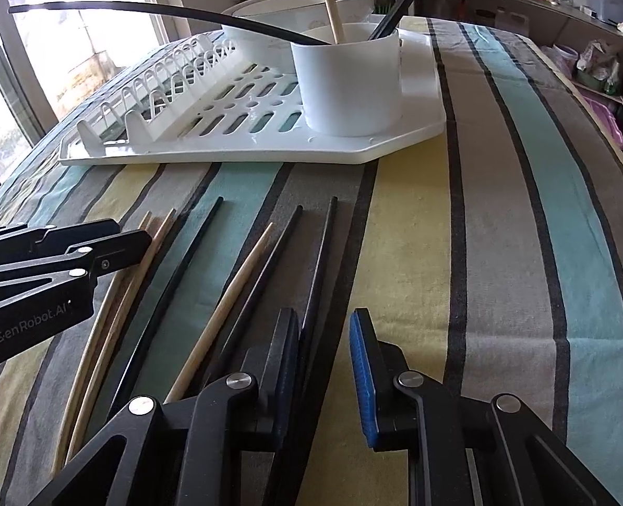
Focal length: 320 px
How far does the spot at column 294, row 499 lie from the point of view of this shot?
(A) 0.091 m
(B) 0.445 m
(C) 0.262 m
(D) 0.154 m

A

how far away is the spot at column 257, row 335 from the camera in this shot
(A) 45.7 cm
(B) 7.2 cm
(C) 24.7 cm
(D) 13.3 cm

D

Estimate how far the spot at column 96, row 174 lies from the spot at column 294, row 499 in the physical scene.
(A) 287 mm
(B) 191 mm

A

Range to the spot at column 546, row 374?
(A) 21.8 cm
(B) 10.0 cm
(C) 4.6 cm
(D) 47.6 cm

B

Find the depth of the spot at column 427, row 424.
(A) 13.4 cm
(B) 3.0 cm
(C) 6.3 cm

C

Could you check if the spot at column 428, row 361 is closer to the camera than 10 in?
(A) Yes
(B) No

A

